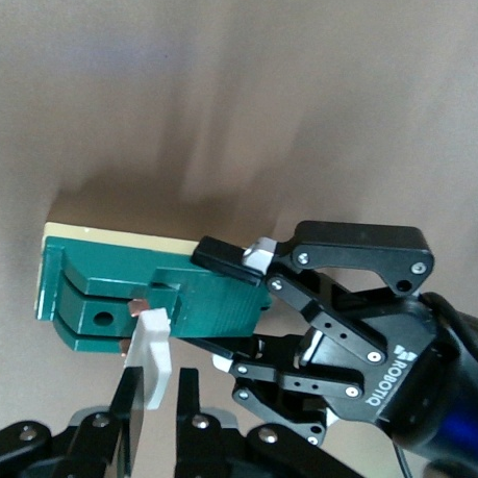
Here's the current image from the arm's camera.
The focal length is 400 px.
<question>To point my fingers straight at the green block at pixel <169, 298>, up or down in my image?</question>
<answer>up</answer>
<question>would 0.36 inches of forward travel leave the gripper short of the green block at pixel <169, 298>
Write 1 for yes and 0 for no.</question>
<answer>1</answer>
